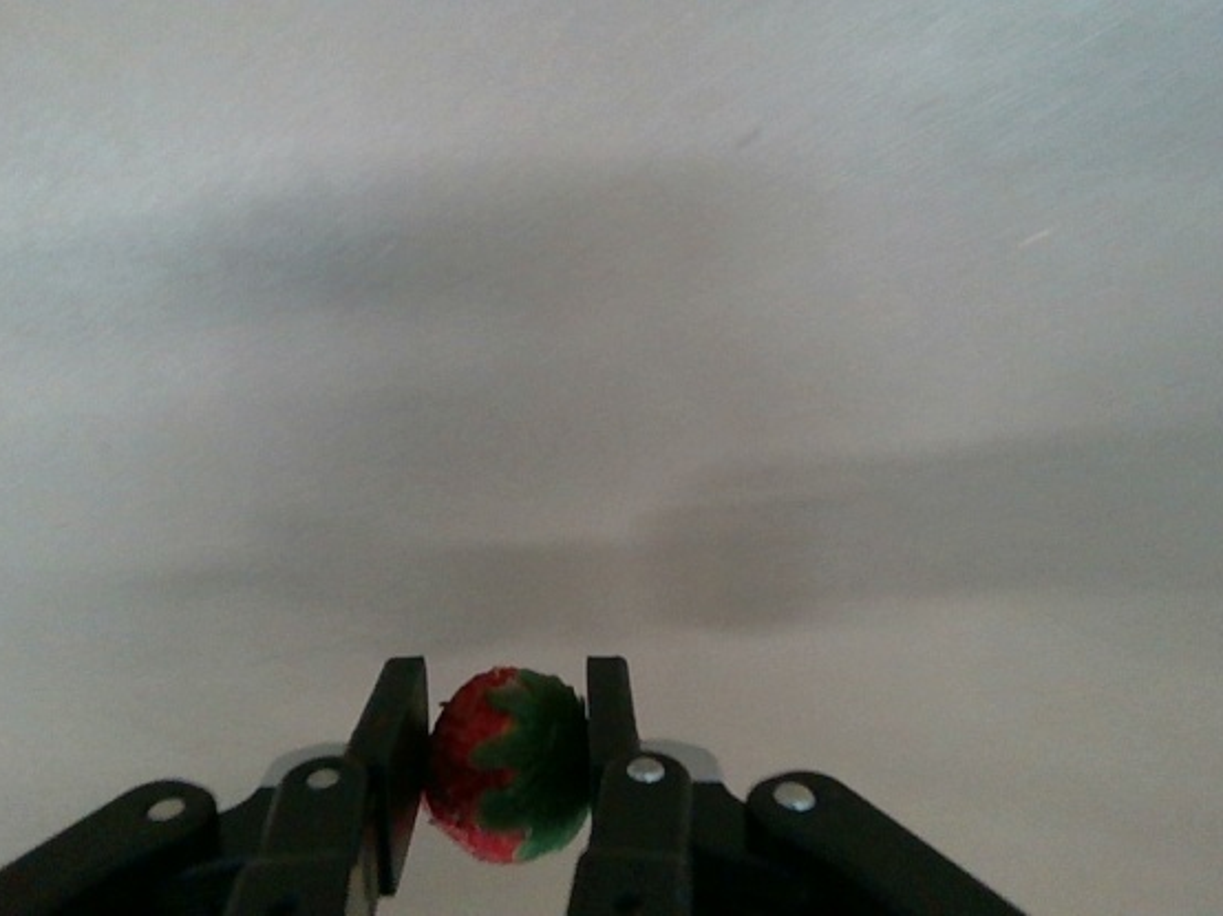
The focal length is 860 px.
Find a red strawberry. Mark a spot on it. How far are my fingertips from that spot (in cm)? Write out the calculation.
Where the fingertips would meet: at (505, 700), depth ≈ 16.4 cm
Red strawberry: at (508, 760), depth ≈ 13.9 cm
Ahead = object depth − fingertip depth = 13.9 − 16.4 = -2.5 cm
Right of the fingertips ≈ 0.2 cm
Down from the fingertips ≈ 0.1 cm
Straight-line distance = √(ahead² + right² + down²) = √((-2.5)² + 0.2² + 0.1²) = 2.5 cm
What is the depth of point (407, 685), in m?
0.15
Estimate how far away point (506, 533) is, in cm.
22.4
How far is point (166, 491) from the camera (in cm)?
23.8
